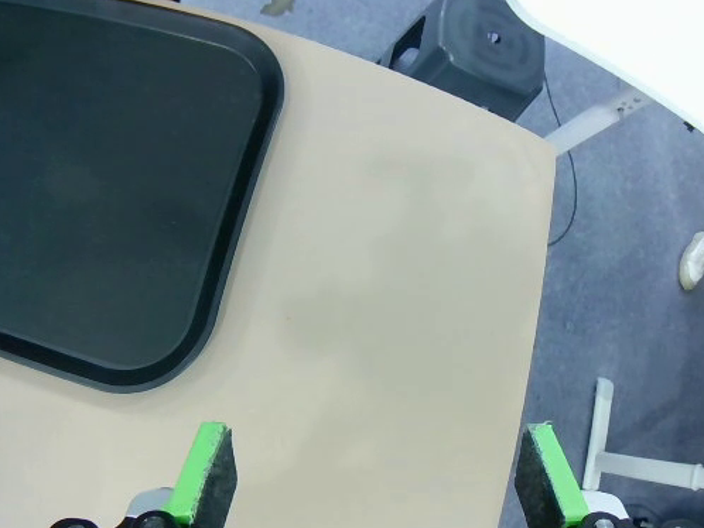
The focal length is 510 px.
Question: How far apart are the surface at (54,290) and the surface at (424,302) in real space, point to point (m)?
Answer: Around 0.255 m

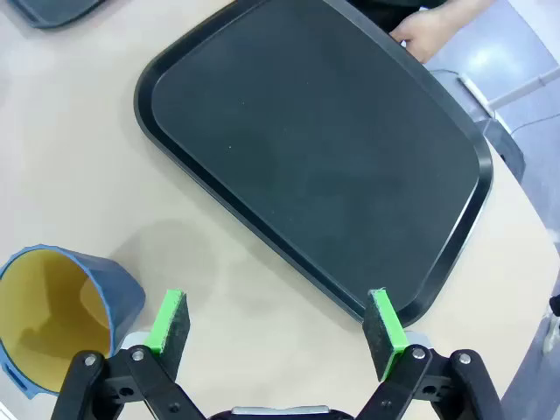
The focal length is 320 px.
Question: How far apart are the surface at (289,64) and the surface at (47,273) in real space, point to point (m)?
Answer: Around 0.273 m

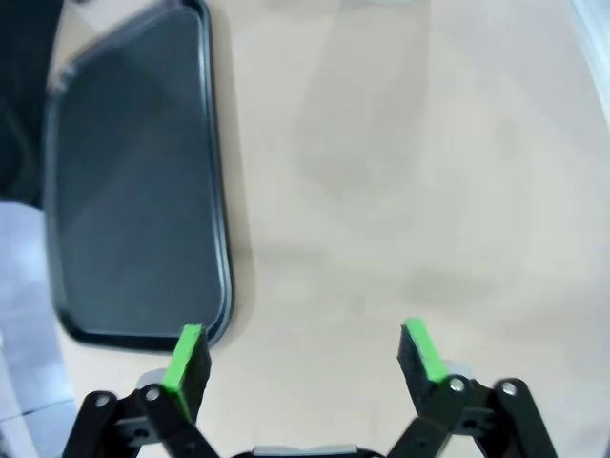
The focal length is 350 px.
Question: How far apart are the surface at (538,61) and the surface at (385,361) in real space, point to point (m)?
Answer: Around 0.249 m

